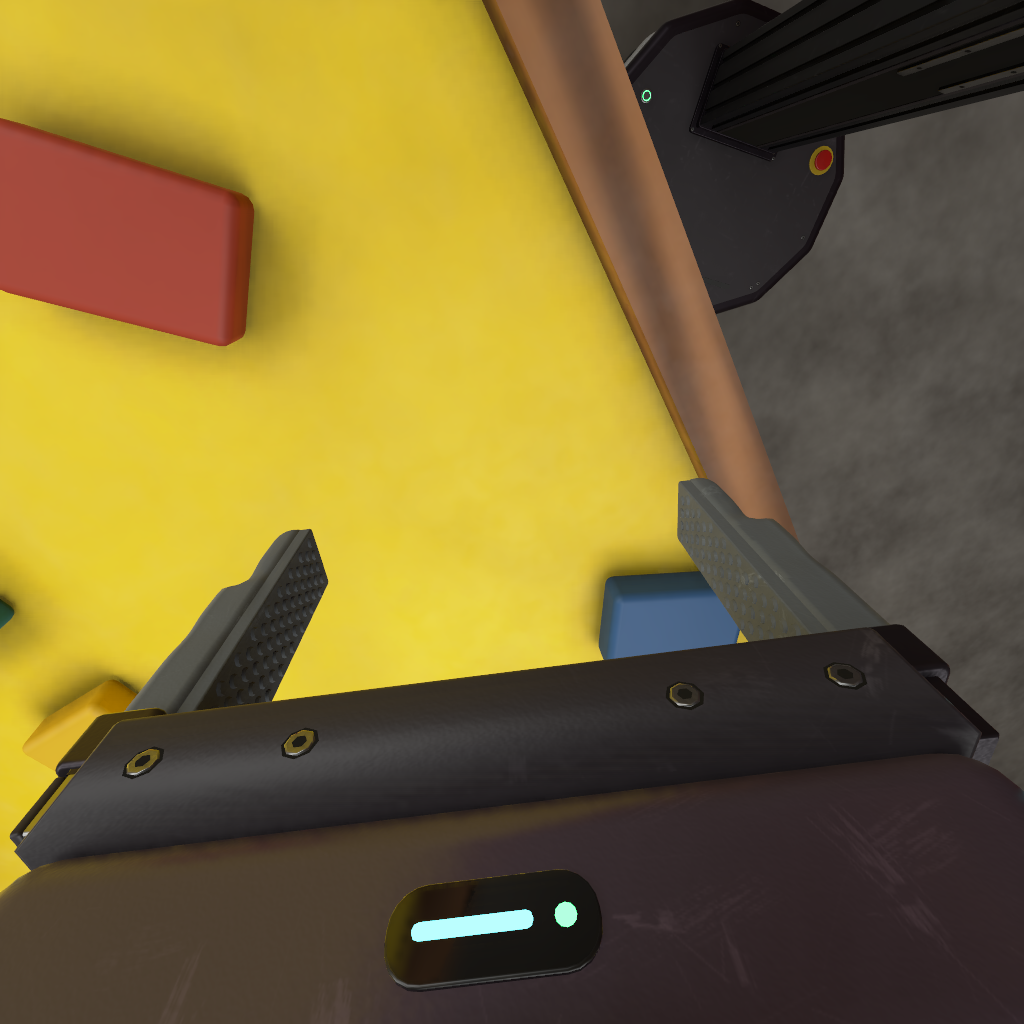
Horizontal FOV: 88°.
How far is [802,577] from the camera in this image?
0.107 m

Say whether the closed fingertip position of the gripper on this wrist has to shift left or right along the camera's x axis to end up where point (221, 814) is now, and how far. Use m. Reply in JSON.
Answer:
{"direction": "left", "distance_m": 0.029}

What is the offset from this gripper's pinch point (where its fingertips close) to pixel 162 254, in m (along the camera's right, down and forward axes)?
(-0.199, -0.156, 0.144)

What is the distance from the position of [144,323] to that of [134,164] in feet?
0.277

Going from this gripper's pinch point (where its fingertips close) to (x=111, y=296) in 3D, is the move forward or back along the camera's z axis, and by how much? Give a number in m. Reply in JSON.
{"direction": "forward", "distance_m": 0.150}

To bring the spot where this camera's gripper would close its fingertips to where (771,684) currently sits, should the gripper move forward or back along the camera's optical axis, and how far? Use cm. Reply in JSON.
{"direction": "back", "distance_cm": 9.5}

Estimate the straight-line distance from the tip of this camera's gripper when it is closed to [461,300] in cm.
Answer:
26.5

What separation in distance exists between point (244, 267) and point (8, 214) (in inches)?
4.59

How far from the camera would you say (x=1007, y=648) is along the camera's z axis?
7.094 feet

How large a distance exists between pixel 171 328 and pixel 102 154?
3.56 inches

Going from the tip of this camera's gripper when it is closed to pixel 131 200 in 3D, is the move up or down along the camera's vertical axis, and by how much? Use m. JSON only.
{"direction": "up", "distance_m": 0.180}

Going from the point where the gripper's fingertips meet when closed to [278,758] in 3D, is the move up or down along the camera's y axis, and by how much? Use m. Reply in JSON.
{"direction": "down", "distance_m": 0.025}

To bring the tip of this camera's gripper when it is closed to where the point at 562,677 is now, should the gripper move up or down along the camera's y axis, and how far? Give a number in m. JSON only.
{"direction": "down", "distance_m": 0.017}

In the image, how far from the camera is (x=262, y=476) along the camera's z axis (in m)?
0.417

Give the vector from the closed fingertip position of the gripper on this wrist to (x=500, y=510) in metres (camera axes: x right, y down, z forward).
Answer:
(-0.006, -0.008, 0.293)

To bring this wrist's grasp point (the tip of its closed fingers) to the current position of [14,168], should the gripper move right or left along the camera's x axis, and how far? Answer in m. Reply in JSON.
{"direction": "left", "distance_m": 0.261}

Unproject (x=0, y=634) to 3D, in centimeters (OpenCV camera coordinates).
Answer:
(-43.9, 10.5, 45.4)

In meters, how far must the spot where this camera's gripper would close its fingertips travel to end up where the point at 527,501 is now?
0.293

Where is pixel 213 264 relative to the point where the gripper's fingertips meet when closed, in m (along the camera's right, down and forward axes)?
(-0.172, -0.153, 0.149)

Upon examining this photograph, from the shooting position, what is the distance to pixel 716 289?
1.113 m
